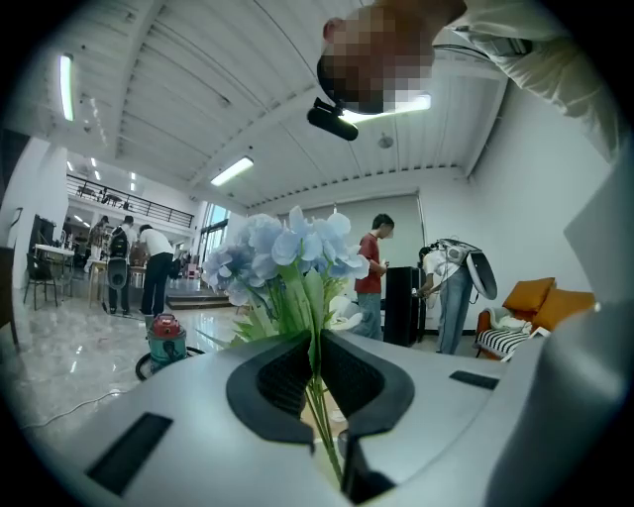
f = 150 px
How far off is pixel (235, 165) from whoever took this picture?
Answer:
207 centimetres
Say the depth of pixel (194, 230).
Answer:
469 centimetres
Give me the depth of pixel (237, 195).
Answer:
363 centimetres
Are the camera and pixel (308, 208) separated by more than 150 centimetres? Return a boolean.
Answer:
true
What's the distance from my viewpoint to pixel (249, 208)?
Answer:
442 centimetres
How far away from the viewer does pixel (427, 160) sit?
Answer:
204 centimetres
